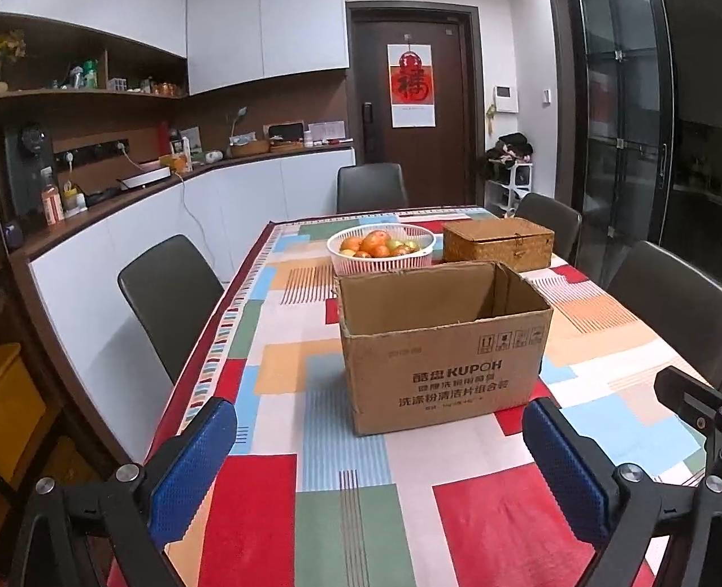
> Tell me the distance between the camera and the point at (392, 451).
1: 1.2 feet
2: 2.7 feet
1
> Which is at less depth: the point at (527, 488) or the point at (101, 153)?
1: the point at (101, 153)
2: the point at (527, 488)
2
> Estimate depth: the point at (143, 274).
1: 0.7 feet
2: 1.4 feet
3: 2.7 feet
3
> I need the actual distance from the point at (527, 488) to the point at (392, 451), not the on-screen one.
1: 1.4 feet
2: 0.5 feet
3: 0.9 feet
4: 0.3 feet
2
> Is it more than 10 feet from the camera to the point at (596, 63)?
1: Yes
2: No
2
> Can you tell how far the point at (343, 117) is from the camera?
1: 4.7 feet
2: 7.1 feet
2
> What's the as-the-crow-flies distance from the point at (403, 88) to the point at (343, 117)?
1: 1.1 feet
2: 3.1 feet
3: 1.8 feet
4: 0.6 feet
3
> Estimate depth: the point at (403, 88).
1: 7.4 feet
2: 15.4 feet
1
